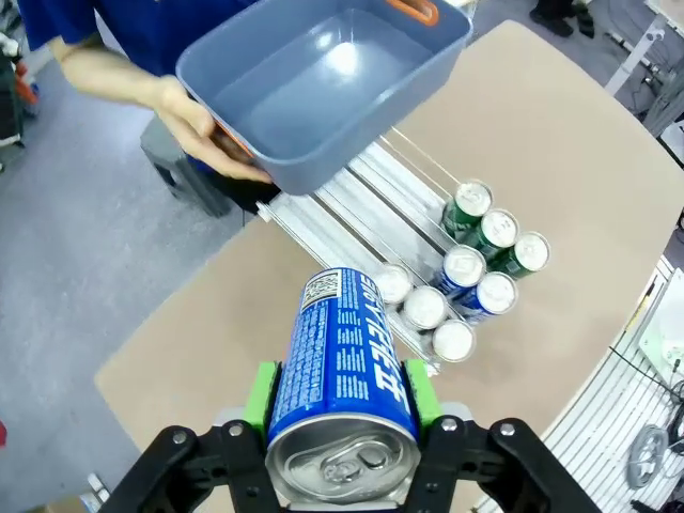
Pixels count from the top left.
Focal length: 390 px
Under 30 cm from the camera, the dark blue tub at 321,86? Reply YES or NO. NO
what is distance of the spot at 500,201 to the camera 62.3 cm
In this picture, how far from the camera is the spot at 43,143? 172.3 cm
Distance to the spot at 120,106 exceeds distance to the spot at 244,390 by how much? 119.7 cm
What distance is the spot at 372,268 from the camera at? 59.9 cm
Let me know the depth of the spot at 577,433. 63.8 cm
